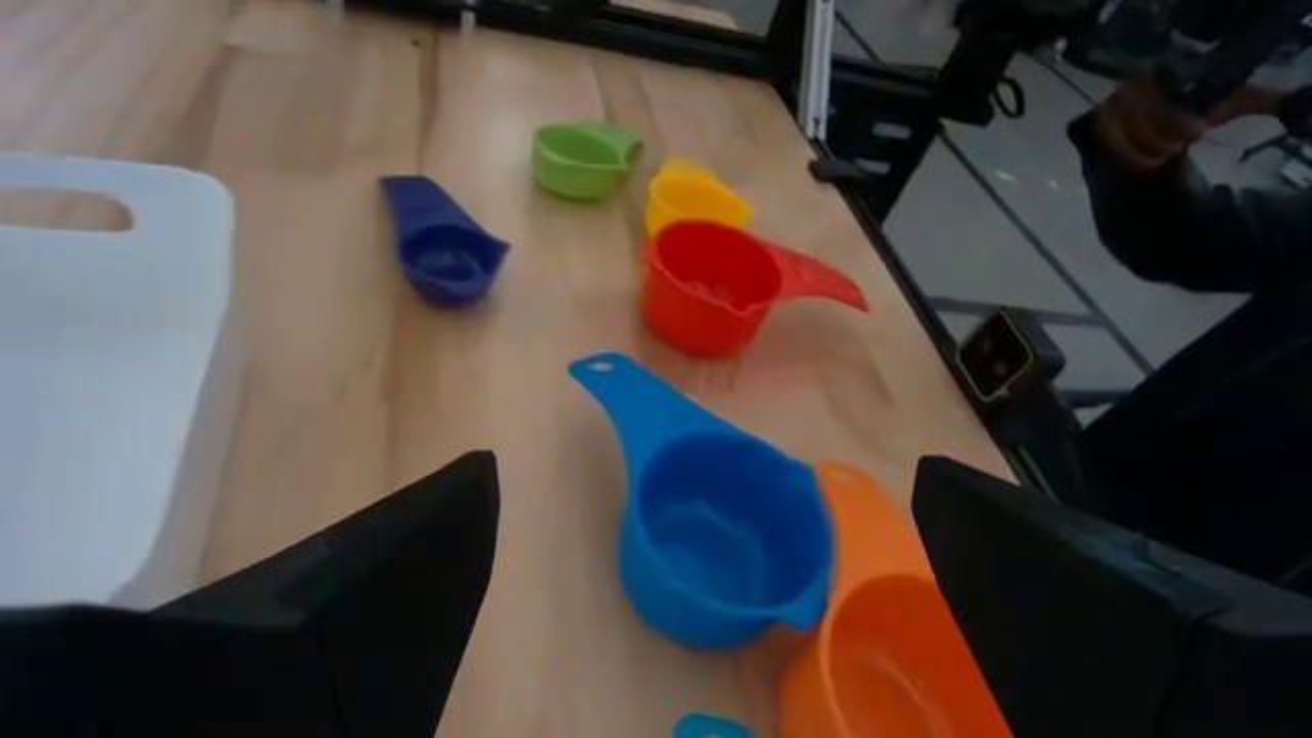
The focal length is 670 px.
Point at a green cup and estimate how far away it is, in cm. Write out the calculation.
Pixel: (581, 150)
Edge pixels: (534, 161), (628, 161)
Span in pixels = 628 - 534 = 94 px
Physical span: about 6.3 cm
Distance from the camera = focal length * physical span / span in pixels = 670 * 6.3 / 94 = 44.9 cm
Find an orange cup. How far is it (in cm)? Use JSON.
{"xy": [882, 677], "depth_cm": 26.5}
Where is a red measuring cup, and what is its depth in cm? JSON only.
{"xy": [718, 275], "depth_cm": 39.3}
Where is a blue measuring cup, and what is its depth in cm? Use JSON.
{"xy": [447, 253], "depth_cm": 35.6}
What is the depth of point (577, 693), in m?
0.23
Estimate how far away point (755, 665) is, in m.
0.26
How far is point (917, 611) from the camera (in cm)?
24.9
